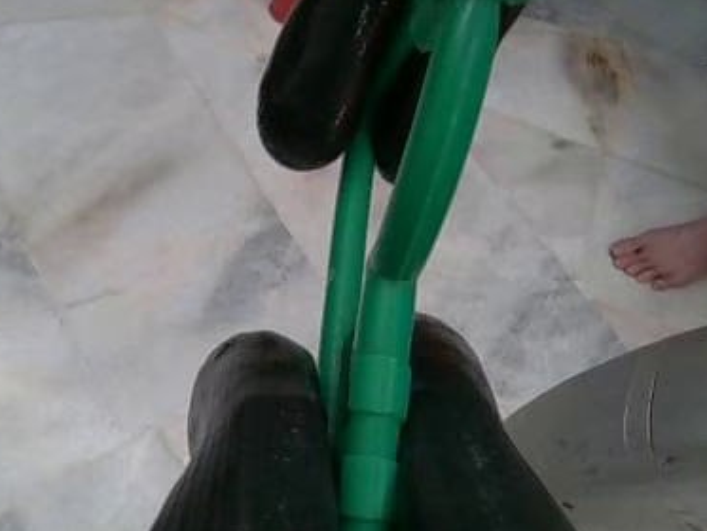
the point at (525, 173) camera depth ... 43.2 in
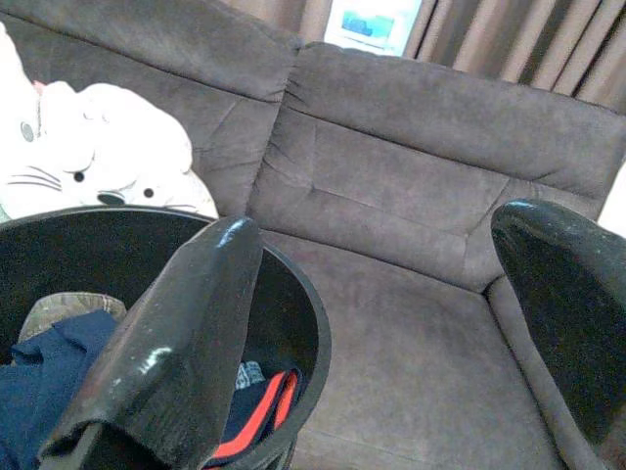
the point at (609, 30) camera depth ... 40.4 in
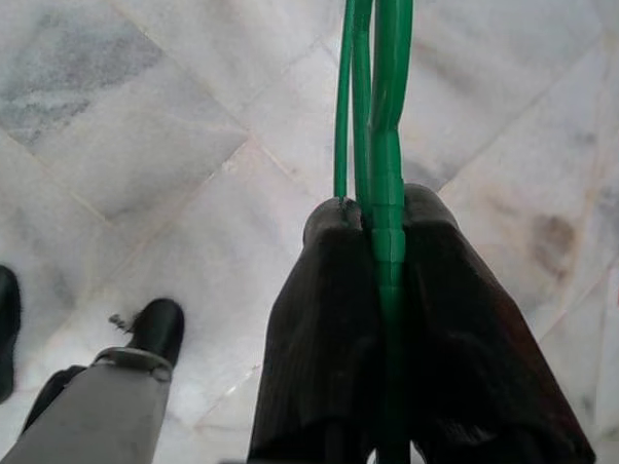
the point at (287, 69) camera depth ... 25.8 in
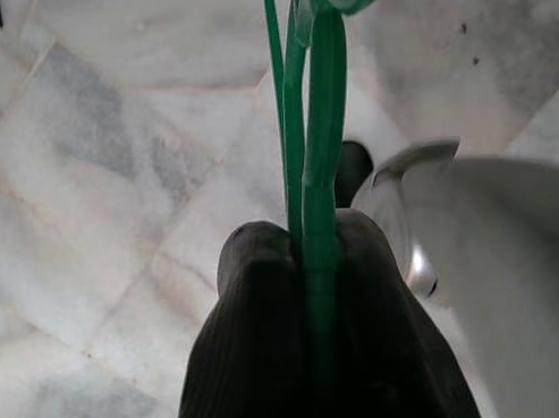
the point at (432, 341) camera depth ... 2.5 in
